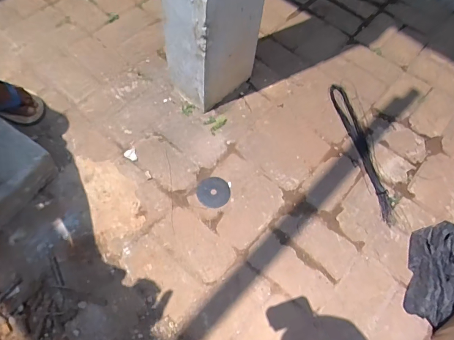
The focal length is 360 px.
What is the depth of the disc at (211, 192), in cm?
94.9
